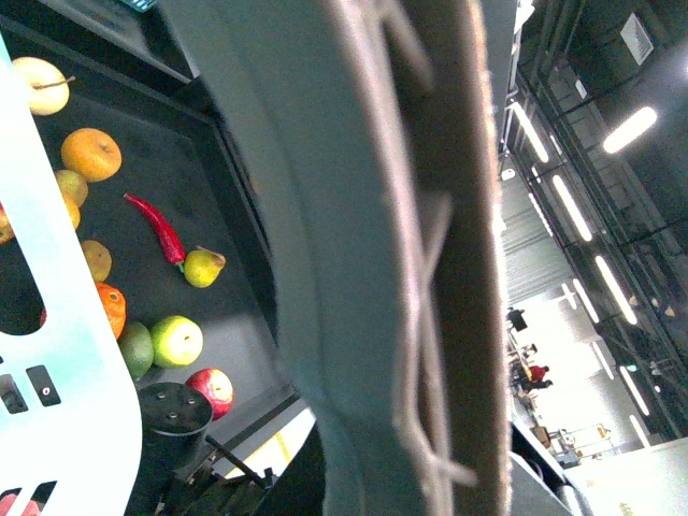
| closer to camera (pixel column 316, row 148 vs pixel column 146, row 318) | pixel column 316, row 148 |
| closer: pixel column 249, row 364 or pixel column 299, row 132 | pixel column 299, row 132 |
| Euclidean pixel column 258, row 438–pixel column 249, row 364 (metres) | 0.16 |
